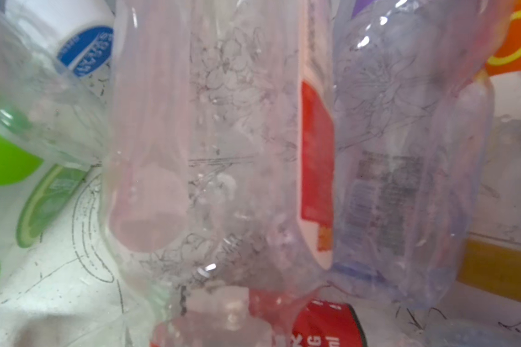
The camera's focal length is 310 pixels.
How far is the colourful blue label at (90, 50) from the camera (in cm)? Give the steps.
Real size ≈ 1.5 cm
Edge pixels: (78, 34), (102, 65)
Size in pixels = √((102 − 78)² + (65 − 34)²) = 39 px
Distance from the camera = focal length × real size ÷ size in pixels = 310 × 1.5 ÷ 39 = 11.9 cm
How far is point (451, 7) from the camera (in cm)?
10.6
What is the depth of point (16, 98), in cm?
8.5
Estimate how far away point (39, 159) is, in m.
0.093
